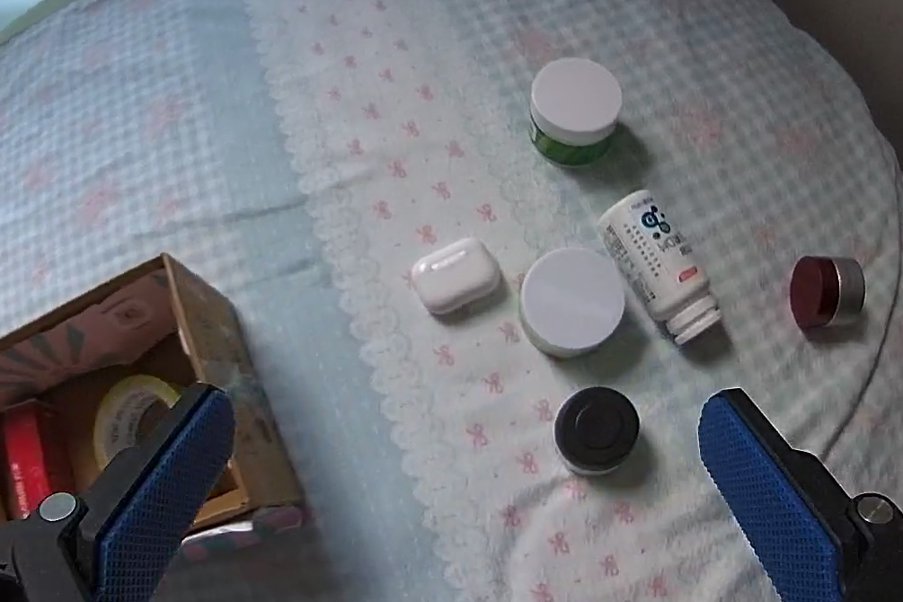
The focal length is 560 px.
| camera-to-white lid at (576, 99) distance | 39.4 cm |
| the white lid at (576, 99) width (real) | 6.7 cm |
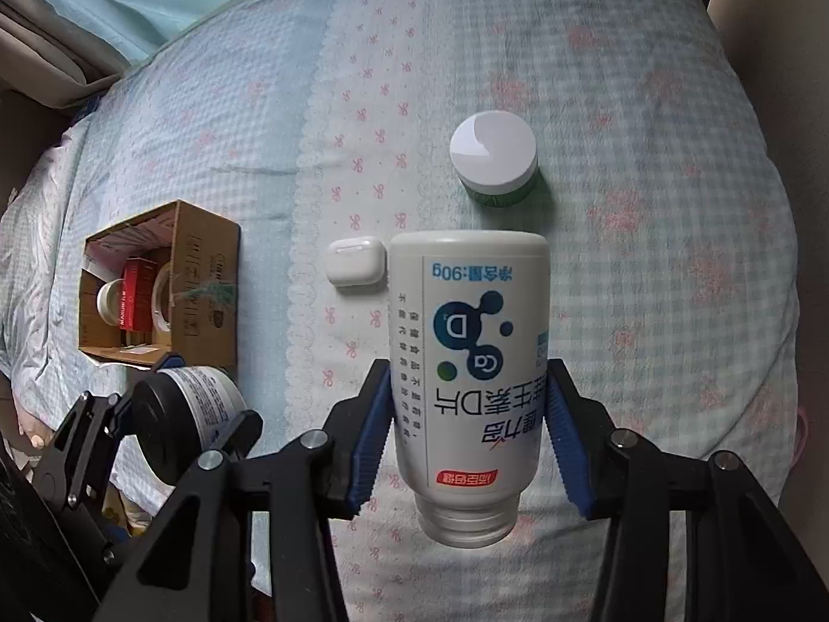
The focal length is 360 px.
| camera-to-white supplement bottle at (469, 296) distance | 8.7 cm |
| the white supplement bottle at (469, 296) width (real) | 4.4 cm |
